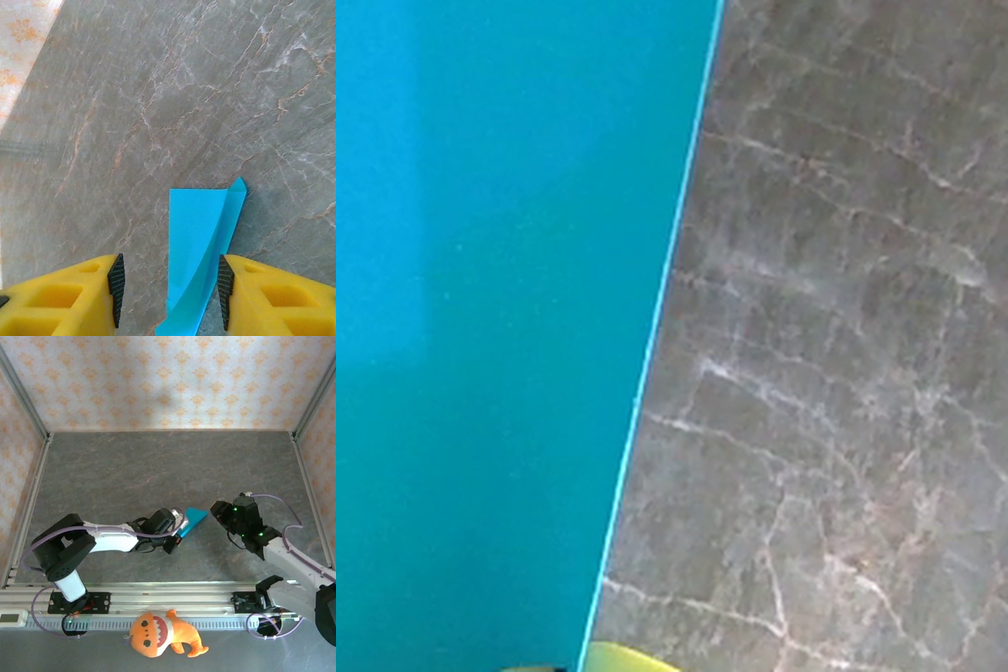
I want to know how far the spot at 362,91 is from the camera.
approx. 10.3 cm
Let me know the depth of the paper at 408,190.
approx. 10.3 cm
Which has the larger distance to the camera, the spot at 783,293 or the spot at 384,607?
the spot at 783,293
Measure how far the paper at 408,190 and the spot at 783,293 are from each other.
approx. 4.5 cm
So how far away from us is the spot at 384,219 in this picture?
approx. 10.1 cm
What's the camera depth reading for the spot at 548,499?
approx. 10.2 cm
